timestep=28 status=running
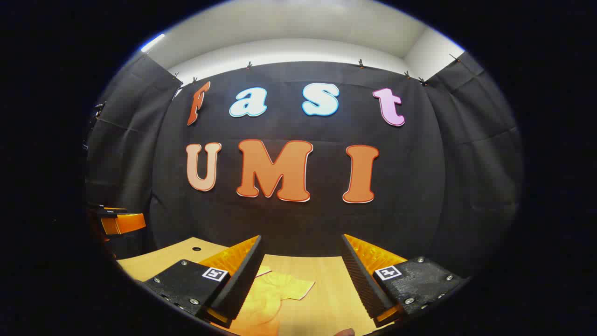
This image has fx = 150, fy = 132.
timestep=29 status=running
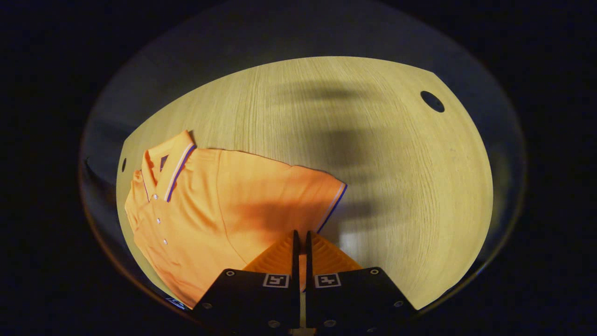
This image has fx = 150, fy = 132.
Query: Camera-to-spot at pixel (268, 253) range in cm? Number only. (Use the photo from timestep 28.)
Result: 69.9
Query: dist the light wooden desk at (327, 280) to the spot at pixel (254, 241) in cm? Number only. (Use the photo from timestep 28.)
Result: 55.8
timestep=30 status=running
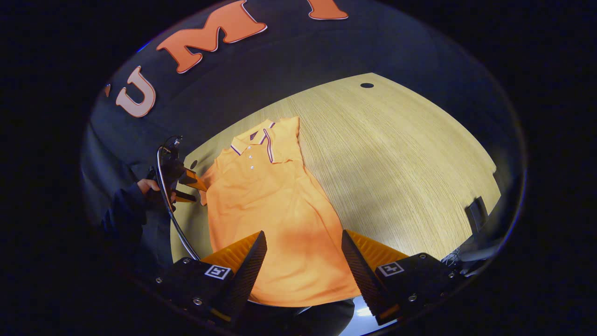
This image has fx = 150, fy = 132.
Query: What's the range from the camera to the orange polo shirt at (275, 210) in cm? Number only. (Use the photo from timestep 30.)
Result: 29.3
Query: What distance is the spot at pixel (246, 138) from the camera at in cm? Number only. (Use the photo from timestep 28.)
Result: 70.2
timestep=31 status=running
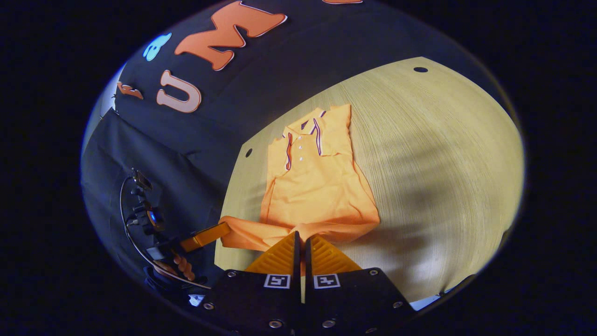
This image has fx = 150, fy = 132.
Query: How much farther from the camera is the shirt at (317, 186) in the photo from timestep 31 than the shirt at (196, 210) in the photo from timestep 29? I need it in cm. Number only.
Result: 16.5
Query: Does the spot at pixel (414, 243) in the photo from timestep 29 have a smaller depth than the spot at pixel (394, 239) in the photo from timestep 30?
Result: Yes.
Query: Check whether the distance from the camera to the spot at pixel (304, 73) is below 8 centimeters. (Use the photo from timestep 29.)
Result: No.
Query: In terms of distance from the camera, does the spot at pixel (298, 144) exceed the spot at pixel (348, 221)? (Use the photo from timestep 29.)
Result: Yes.
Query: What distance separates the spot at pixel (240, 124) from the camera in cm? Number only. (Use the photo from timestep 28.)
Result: 70.7
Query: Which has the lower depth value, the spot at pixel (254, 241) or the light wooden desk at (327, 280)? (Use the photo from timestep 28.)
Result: spot at pixel (254, 241)
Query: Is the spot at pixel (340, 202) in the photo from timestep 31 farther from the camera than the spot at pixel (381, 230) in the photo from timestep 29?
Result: Yes.
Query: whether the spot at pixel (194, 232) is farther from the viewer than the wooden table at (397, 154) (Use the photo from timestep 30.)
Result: Yes.
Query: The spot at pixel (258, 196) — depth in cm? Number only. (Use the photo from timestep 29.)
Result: 14.6
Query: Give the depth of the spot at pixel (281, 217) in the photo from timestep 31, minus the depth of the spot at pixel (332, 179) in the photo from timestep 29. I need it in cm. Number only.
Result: 19.1
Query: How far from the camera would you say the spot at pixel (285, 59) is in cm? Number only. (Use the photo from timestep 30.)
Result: 40.3
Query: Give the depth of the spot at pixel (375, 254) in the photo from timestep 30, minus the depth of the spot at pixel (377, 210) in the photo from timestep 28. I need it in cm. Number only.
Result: -57.1
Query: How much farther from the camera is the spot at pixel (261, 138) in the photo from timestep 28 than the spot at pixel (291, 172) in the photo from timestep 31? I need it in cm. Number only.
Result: 30.2
